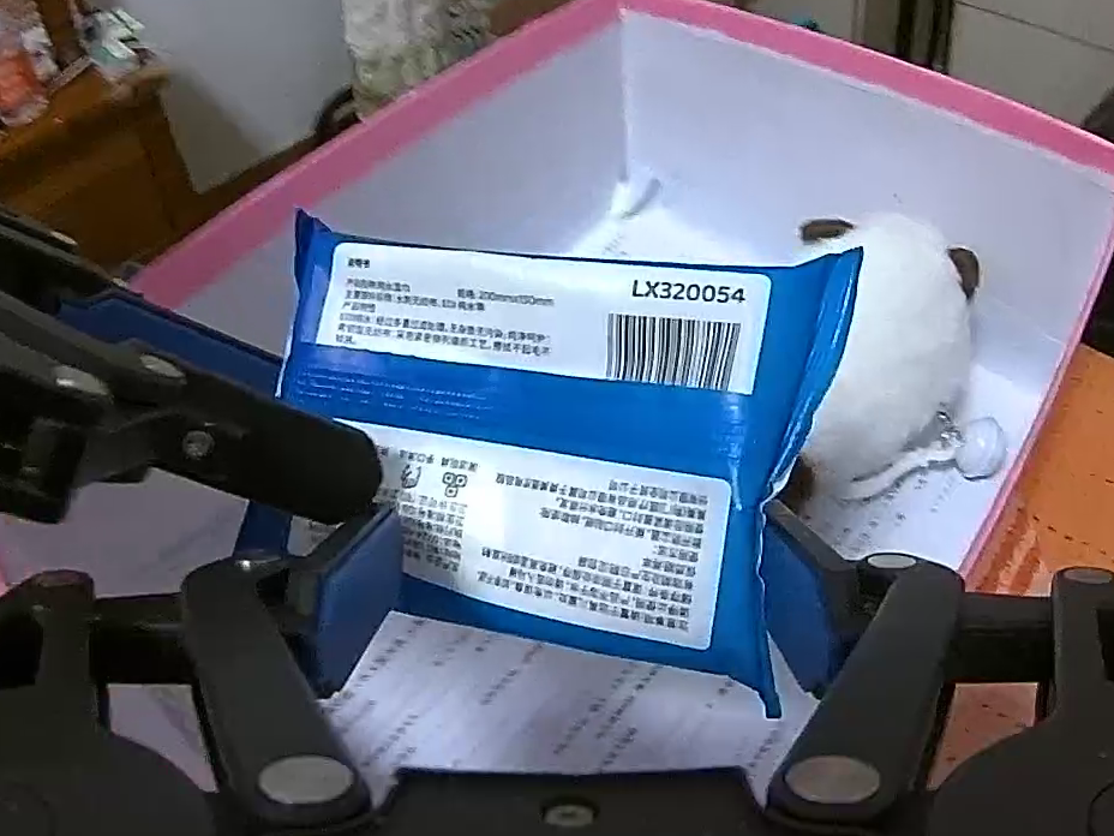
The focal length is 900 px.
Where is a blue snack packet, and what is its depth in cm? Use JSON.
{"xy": [584, 433], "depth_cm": 14.7}
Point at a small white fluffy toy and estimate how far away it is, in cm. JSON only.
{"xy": [904, 362], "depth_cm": 25.3}
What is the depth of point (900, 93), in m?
0.275
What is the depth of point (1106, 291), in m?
0.736
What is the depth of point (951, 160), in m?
0.273
